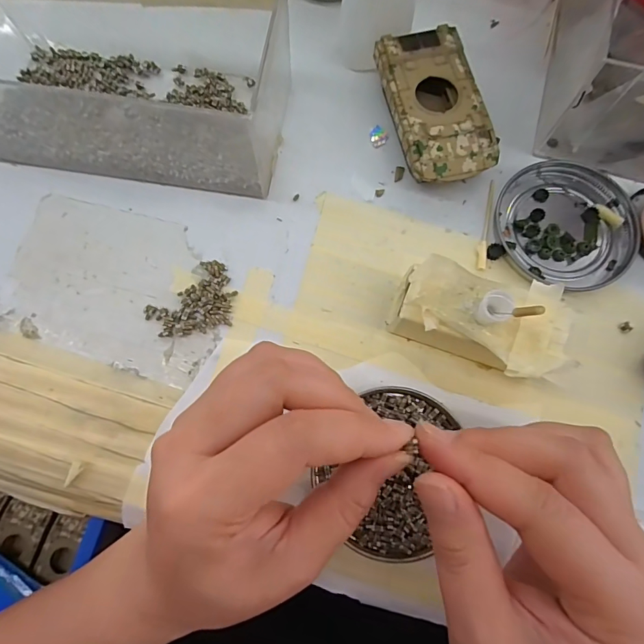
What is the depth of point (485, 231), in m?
0.248
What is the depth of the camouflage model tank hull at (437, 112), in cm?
25.6
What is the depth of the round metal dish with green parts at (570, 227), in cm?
24.7
